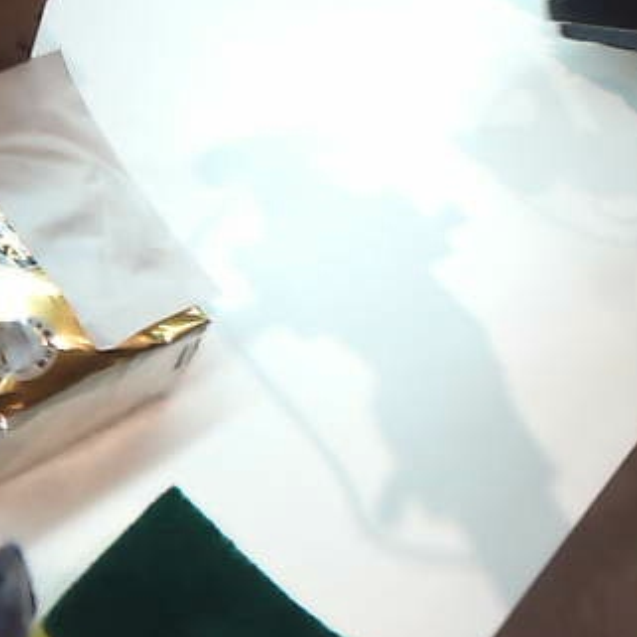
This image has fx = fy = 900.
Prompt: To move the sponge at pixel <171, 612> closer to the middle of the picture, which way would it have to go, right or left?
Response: right

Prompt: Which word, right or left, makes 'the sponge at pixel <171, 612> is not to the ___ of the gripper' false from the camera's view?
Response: left

